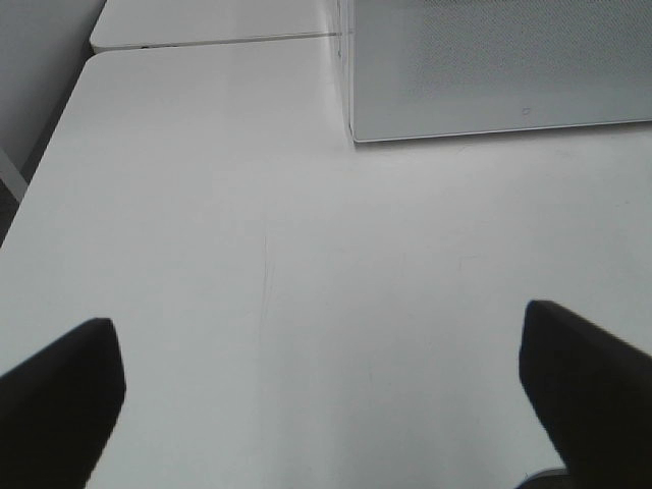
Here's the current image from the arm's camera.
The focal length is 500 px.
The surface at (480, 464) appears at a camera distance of 342 mm.
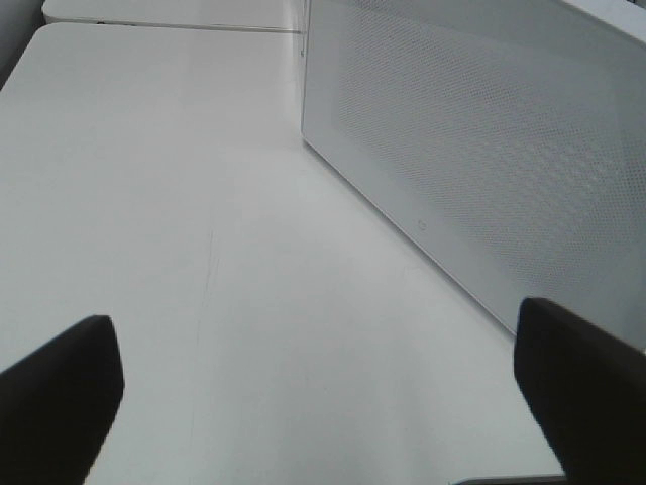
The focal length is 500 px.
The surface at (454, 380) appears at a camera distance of 378 mm.
